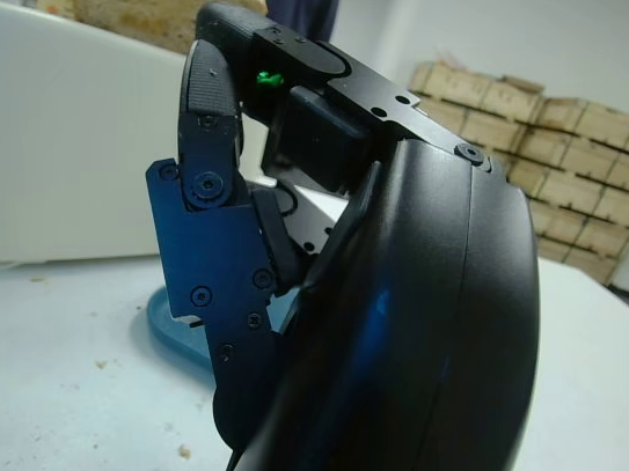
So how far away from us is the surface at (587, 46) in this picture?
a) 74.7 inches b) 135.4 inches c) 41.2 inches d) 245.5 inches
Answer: b) 135.4 inches
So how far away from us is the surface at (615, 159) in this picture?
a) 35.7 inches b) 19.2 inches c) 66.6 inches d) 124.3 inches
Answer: d) 124.3 inches
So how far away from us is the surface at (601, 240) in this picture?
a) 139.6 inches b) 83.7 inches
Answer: a) 139.6 inches
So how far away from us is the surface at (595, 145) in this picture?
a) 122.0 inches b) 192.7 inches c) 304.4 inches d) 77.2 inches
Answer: a) 122.0 inches
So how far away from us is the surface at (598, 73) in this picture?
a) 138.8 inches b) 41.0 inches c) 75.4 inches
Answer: a) 138.8 inches
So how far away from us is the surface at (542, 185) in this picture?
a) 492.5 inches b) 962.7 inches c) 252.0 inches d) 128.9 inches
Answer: d) 128.9 inches
